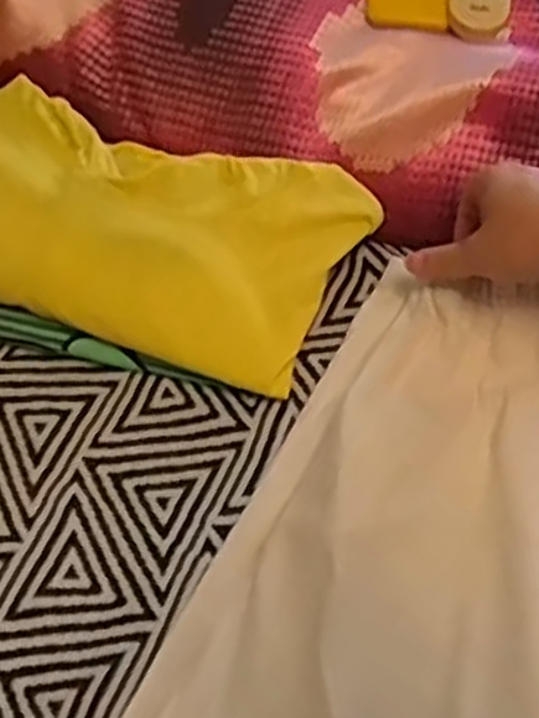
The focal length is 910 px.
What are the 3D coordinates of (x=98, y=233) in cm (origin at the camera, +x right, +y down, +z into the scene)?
(-11.7, -8.7, 64.0)

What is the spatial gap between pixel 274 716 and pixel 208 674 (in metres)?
0.053

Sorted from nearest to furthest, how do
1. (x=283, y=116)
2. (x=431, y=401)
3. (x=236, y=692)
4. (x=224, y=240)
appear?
(x=236, y=692)
(x=431, y=401)
(x=224, y=240)
(x=283, y=116)

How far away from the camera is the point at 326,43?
733mm

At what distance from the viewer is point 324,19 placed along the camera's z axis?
74.3 cm

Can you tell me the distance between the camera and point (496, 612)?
503 mm

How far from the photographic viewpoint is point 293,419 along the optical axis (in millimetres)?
635

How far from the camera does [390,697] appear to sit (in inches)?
18.58

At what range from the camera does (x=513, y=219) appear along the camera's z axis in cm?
53.0

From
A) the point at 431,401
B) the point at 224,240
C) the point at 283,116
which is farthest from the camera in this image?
the point at 283,116

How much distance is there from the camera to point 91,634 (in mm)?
563

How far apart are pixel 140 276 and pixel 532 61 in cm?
34.5

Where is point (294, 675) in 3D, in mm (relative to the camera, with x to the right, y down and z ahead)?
(13, 171, 487)

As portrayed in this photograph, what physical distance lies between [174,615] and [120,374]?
0.623 feet

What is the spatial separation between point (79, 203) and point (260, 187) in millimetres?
127

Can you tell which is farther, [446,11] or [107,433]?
[446,11]

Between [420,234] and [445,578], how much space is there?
0.273 meters

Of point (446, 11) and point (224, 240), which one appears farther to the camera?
point (446, 11)

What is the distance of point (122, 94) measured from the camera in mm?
749

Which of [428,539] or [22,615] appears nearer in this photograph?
[428,539]

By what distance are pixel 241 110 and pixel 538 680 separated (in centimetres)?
47.4

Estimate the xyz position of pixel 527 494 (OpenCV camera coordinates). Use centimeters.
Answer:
(15.8, 8.3, 54.6)

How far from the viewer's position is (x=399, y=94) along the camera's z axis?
28.10 inches
